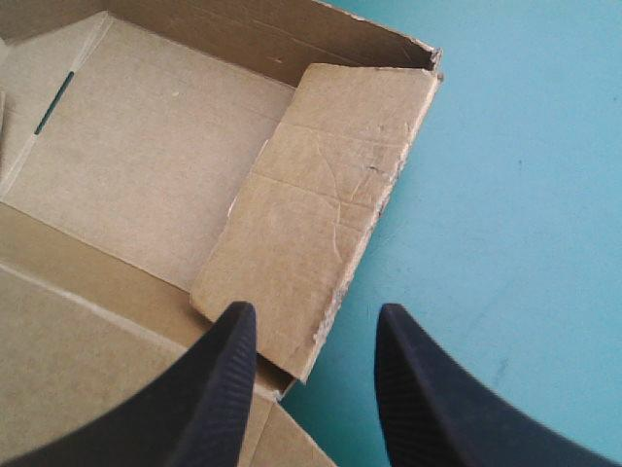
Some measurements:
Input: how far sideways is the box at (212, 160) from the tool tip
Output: left by 77 millimetres
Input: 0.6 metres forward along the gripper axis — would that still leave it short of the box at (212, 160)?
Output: no
